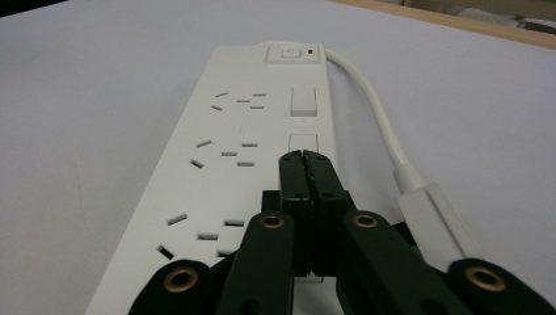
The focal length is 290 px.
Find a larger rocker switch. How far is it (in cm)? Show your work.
Pixel: (303, 96)
Edges: (291, 101), (315, 101)
Apparent span = 315 − 291 = 24 px
True span ≈ 1.3 cm
Depth = focal length × true span / apparent span = 290 × 1.3 / 24 = 15.7 cm
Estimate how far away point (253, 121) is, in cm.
15.3
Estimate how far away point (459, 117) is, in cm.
18.7
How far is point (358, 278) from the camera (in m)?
0.063
